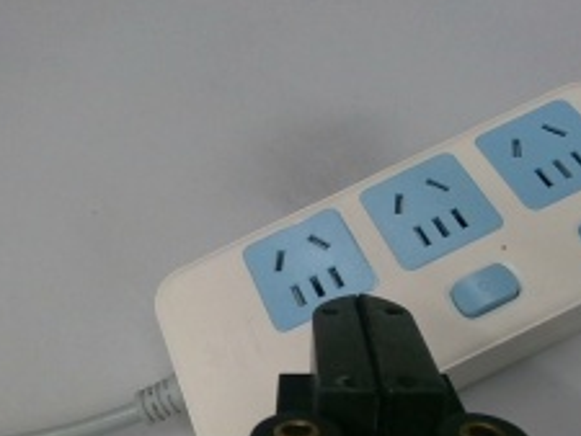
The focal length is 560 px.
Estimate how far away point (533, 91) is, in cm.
21.9
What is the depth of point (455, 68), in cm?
23.3
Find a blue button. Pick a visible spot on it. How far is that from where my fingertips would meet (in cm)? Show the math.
Where the fingertips would meet: at (342, 342), depth ≈ 11.2 cm
Blue button: at (486, 290), depth ≈ 15.6 cm
Ahead = object depth - fingertip depth = 15.6 - 11.2 = 4.4 cm
Right of the fingertips ≈ 4.4 cm
Down from the fingertips ≈ -1.1 cm
Straight-line distance = √(ahead² + right² + down²) = √(4.4² + 4.4² + (-1.1)²) = 6.3 cm
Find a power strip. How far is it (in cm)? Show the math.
Pixel: (538, 223)
Edge pixels: (383, 170), (481, 375)
Apparent size = √((481 - 383)² + (375 - 170)²) = 227 px
Real size ≈ 7.2 cm
Distance from the camera = focal length · real size / apparent size = 560 · 7.2 / 227 = 17.8 cm
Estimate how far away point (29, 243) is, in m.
0.24
